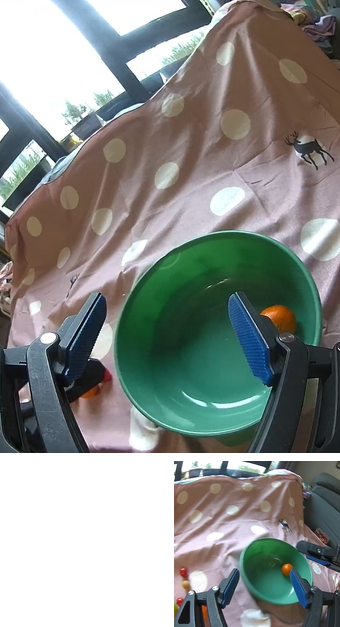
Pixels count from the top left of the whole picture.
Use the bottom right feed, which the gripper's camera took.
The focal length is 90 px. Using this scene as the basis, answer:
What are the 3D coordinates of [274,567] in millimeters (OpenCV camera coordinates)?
(61, 81, 299)

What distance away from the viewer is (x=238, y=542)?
0.331m

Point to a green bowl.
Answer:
(253, 583)

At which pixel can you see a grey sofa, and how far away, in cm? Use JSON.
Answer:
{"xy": [332, 512], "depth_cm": 53.7}

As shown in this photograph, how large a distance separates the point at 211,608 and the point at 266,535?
1.236 ft

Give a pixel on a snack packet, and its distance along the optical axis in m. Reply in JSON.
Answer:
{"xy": [321, 537], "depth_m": 0.516}

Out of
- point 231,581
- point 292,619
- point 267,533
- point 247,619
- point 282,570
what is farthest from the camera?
point 267,533

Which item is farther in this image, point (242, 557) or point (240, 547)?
point (240, 547)

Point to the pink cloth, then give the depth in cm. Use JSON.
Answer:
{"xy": [221, 517], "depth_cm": 40.4}

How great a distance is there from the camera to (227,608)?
17.3 centimetres

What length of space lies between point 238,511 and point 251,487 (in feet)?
0.634

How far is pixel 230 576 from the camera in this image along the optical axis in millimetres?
97

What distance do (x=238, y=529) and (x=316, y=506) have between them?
26.54 inches

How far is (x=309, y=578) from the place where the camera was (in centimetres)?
21.3

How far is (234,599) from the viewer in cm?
18.5

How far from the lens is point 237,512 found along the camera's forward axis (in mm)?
452

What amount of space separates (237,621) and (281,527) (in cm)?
47.5

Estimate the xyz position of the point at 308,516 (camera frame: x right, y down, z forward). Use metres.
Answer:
(0.403, -0.221, 0.614)

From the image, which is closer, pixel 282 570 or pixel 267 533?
pixel 282 570

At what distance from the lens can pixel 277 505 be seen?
20.38 inches

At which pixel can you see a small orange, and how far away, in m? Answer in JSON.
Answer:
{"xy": [286, 567], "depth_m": 0.271}

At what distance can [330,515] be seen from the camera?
536mm
